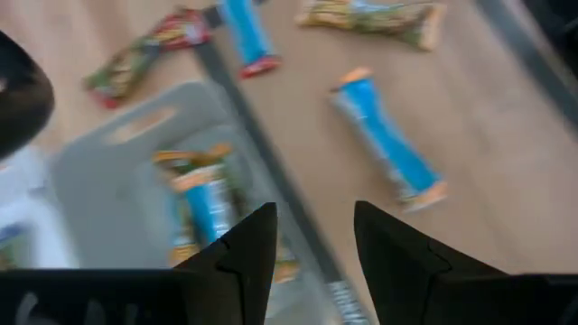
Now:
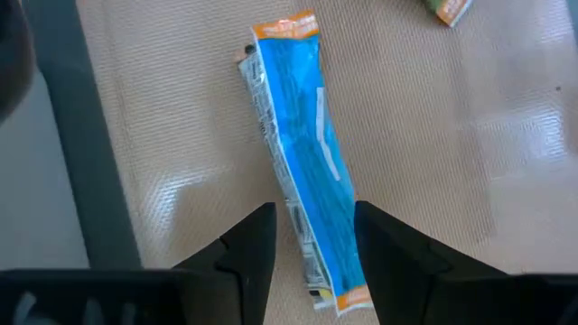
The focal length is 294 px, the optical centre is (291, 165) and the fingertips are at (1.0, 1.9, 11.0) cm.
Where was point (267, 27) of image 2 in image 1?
[341, 77]
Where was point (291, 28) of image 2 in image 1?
[354, 75]
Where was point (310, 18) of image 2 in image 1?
[361, 68]
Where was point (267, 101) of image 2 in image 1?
[354, 112]
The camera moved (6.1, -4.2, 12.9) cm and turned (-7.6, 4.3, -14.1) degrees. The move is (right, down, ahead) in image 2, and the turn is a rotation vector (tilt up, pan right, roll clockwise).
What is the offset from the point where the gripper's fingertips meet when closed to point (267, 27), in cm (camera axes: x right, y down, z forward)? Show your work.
In image 1: (341, 77)
Lens distortion: small
Without the rotation = (341, 77) rotated by (7.6, -4.3, 14.1) degrees = (346, 47)
Disparity in x = 346 − 267 = 79 px
Pixels from centre = 346 − 291 = 55 px
Depth = (focal length × move right − pixels from centre × move ahead) / disparity = (294 × 6.1 − 55 × 12.9) / 79 = (1793.4 − 709.5) / 79 = 1083.9 / 79 = 13.7 cm
Right of the camera = (x − centre x) × depth / focal length = (267 − 291) × 13.7 / 294 = -1.1 cm
Down from the camera = (y − centre y) × depth / focal length = (27 − 165) × 13.7 / 294 = -6.4 cm
From the fingertips = (right, down, depth) − fingertips = (-1.1, -6.4, 13.7) − (1.0, 1.9, 11.0) = (-2.1, -8.3, 2.7) cm
If I closed now, would that point be between the fingertips? no
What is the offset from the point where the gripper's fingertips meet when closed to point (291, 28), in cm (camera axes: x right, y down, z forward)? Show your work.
In image 1: (354, 75)
Lens distortion: small
Without the rotation = (354, 75) rotated by (7.6, -4.3, 14.1) degrees = (359, 49)
Disparity in x = 359 − 291 = 68 px
Pixels from centre = 359 − 291 = 68 px
Depth = (focal length × move right − pixels from centre × move ahead) / disparity = (294 × 6.1 − 68 × 12.9) / 68 = (1793.4 − 877.2) / 68 = 916.2 / 68 = 13.5 cm
Right of the camera = (x − centre x) × depth / focal length = (291 − 291) × 13.5 / 294 = 0.0 cm
Down from the camera = (y − centre y) × depth / focal length = (28 − 165) × 13.5 / 294 = -6.3 cm
From the fingertips = (right, down, depth) − fingertips = (0.0, -6.3, 13.5) − (1.0, 1.9, 11.0) = (-1.0, -8.2, 2.5) cm
If I closed now, would that point be between the fingertips? no
